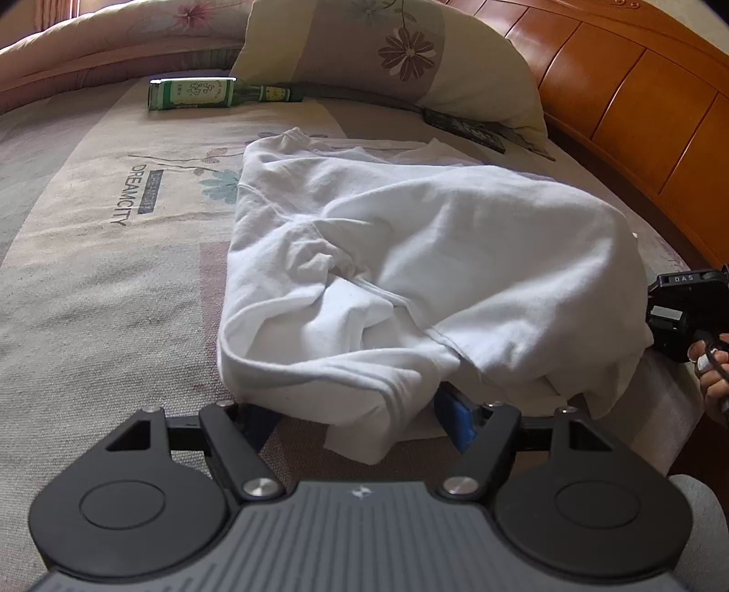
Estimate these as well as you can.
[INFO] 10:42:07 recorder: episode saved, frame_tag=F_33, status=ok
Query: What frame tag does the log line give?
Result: The frame tag is F_33.
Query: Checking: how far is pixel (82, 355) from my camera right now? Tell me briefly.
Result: It's about 13.5 centimeters away.
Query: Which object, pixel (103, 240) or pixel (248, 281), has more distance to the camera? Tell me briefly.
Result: It would be pixel (103, 240).
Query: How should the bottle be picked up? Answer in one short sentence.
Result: Grip it gently but firmly around its body, since it may be glass and could slip.
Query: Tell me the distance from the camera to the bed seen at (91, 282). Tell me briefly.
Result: It's 16.4 centimeters away.
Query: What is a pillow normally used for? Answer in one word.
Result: Sleeping
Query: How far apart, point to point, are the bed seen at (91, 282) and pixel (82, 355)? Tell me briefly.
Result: ~5.5 centimeters
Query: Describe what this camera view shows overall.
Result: A crumpled white cloth lies on a bed with a patterned sheet, in front of a black two-fingered gripper. Behind it are a green bottle on its side, a dark remote-like object and a floral pillow, with a brown headboard at the right. A hand and part of another black device show at the right edge.
